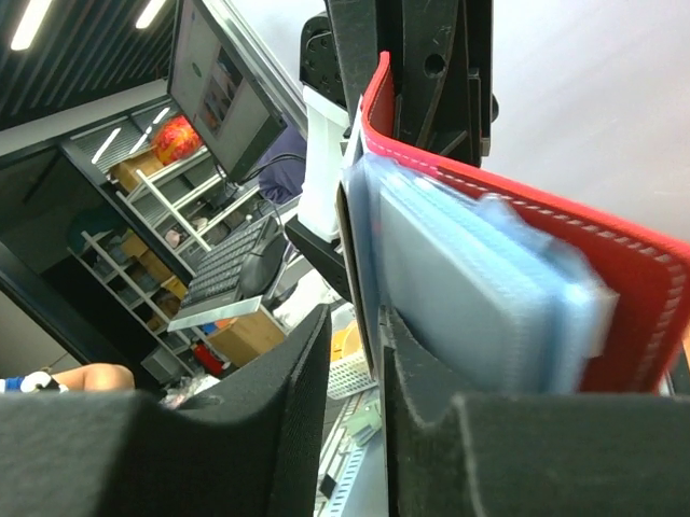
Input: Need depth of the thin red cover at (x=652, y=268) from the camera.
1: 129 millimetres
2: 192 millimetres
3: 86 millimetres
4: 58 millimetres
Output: 3
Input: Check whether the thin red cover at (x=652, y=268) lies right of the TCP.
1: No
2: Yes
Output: 2
